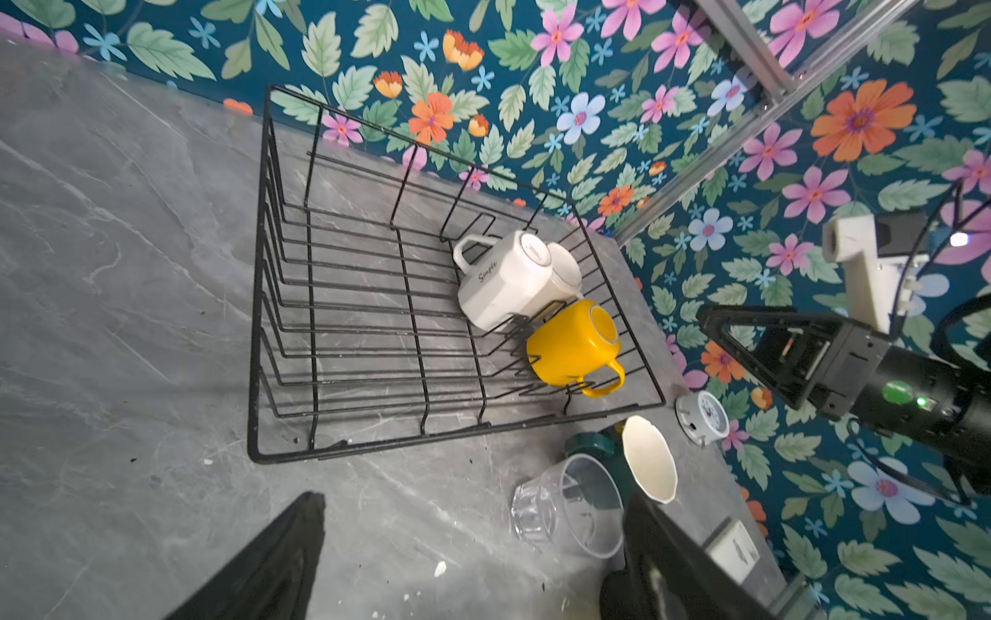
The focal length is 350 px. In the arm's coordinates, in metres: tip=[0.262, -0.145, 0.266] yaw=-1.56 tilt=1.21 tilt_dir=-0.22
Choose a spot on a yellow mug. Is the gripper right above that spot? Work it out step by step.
Yellow mug: at (576, 345)
Spot straight below the gripper: (299, 582)
Gap right in the image ≈ 0.230 m
Gap up in the image ≈ 0.214 m
Image right, in the arm's axes = (cos(yaw), sin(yaw)) = (cos(-1.56), sin(-1.56)) = (0.011, -1.000)
Image up, in the arm's axes = (-sin(yaw), cos(yaw)) = (1.000, 0.011)
Move = gap right × image right + gap up × image up = 0.230 × (0.011, -1.000) + 0.214 × (1.000, 0.011) = (0.217, -0.228) m
Target = tip + move = (0.262, -0.145) + (0.217, -0.228) = (0.479, -0.373) m
Distance to move = √(0.217² + (-0.228)²) = 0.315 m
Lined up (within 0.02 m)? 0.315 ≥ 0.02, so no
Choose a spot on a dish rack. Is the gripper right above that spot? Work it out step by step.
Dish rack: at (377, 371)
Spot straight below the gripper: (299, 582)
Gap right in the image ≈ 0.027 m
Gap up in the image ≈ 0.174 m
Image right, in the arm's axes = (cos(yaw), sin(yaw)) = (cos(-1.56), sin(-1.56)) = (0.011, -1.000)
Image up, in the arm's axes = (-sin(yaw), cos(yaw)) = (1.000, 0.011)
Move = gap right × image right + gap up × image up = 0.027 × (0.011, -1.000) + 0.174 × (1.000, 0.011) = (0.174, -0.025) m
Target = tip + move = (0.262, -0.145) + (0.174, -0.025) = (0.436, -0.170) m
Distance to move = √(0.174² + (-0.025)²) = 0.176 m
Lined up (within 0.02 m)? 0.176 ≥ 0.02, so no
